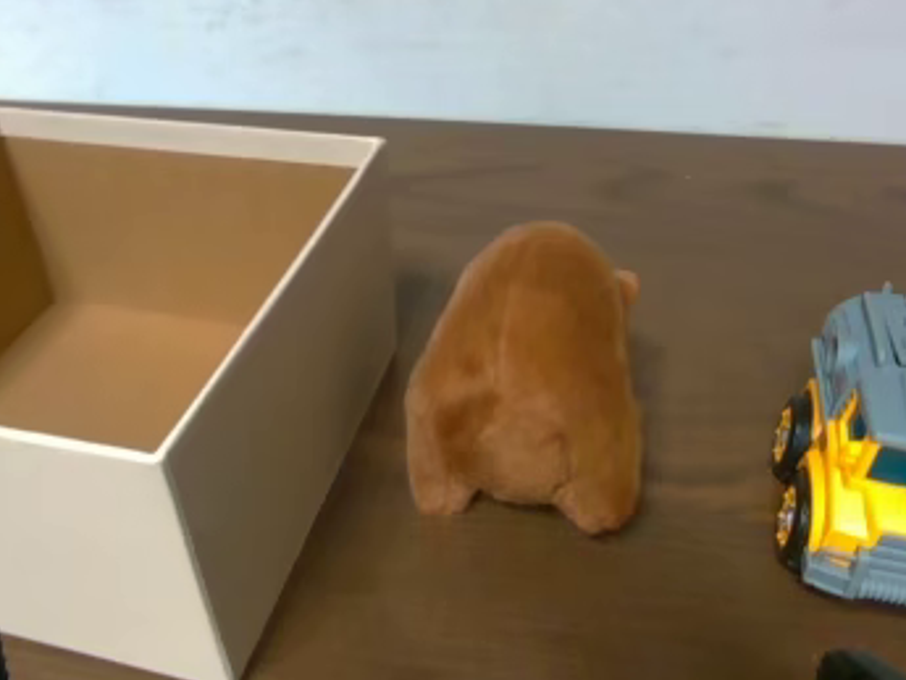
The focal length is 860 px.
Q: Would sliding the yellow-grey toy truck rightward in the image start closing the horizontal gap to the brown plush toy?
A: no
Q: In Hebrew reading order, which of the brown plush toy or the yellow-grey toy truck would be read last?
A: the brown plush toy
